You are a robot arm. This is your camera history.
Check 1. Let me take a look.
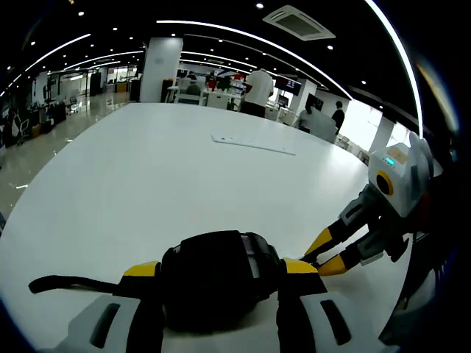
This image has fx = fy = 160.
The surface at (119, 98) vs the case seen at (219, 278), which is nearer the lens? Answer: The case seen at (219, 278).
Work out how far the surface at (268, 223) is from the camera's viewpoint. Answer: 0.216m.
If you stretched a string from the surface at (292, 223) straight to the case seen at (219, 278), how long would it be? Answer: 0.188m.
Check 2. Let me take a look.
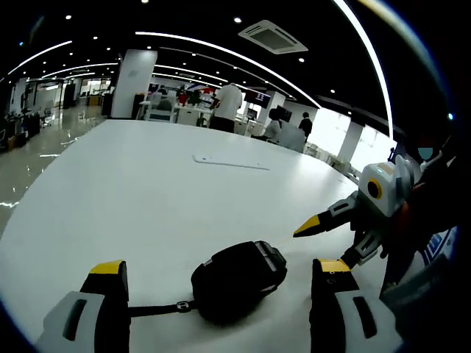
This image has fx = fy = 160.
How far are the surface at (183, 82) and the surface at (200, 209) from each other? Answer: 6.886m.
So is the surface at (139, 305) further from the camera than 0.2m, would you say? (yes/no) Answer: No.
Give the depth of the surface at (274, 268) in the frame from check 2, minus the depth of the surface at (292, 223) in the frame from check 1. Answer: -0.118m.
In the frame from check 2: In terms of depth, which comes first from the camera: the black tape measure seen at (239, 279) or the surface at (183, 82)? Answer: The black tape measure seen at (239, 279).
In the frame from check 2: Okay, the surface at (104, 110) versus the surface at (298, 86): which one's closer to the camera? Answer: The surface at (104, 110).
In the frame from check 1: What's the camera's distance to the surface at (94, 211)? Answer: 0.152m.
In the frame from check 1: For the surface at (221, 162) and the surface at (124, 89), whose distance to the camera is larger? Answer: The surface at (124, 89).
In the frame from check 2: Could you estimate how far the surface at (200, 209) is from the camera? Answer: 0.268m.
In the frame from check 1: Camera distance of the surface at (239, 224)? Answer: 0.203m.
